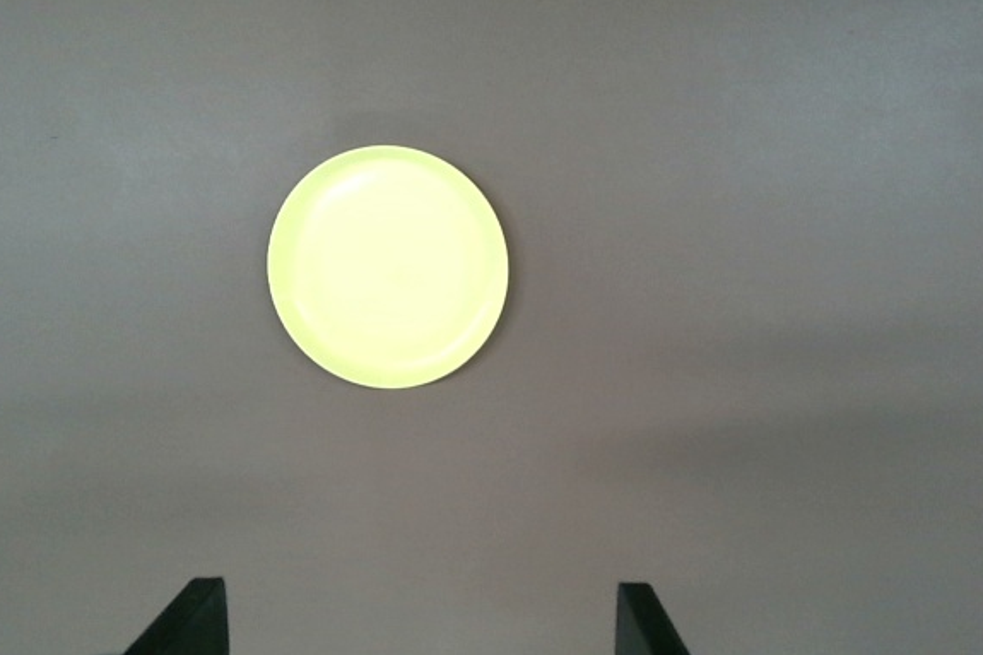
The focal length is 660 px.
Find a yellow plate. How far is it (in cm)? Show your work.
Location: (387, 252)
Endpoints: (388, 146), (388, 387)
Span in the image = 387 − 146 = 241 px
True span ≈ 18.6 cm
Depth = focal length × true span ÷ span in the image = 660 × 18.6 ÷ 241 = 50.9 cm
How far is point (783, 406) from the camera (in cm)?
53.5
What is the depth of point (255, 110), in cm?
50.5
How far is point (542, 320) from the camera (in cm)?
52.9
